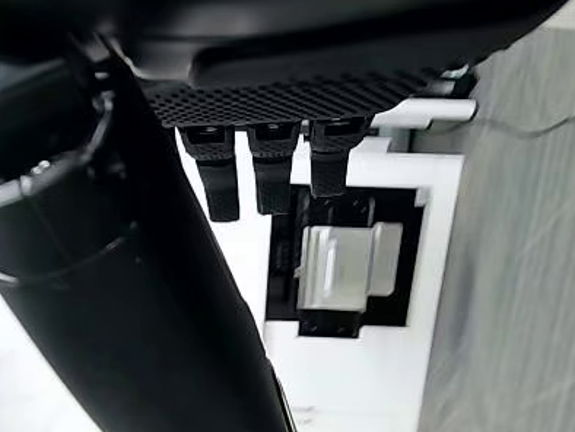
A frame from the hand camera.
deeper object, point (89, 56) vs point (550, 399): point (550, 399)
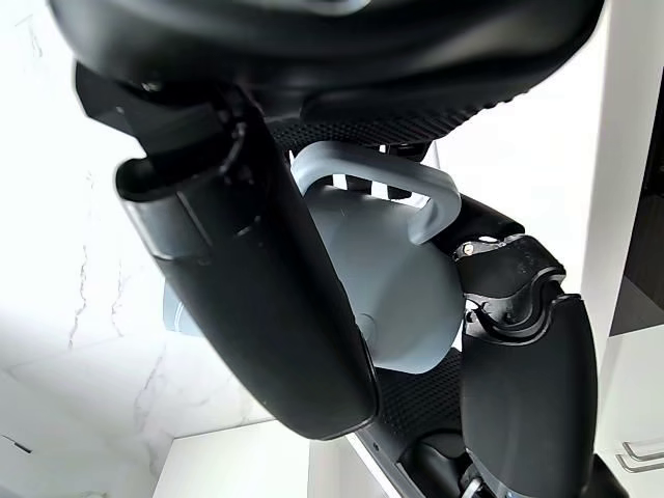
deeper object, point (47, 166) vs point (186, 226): point (47, 166)
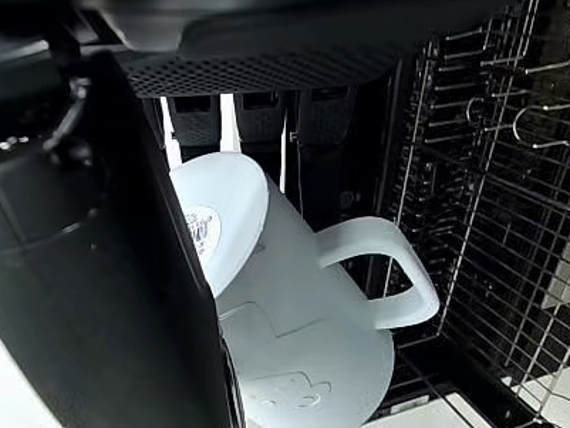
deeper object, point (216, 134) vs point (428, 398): point (428, 398)
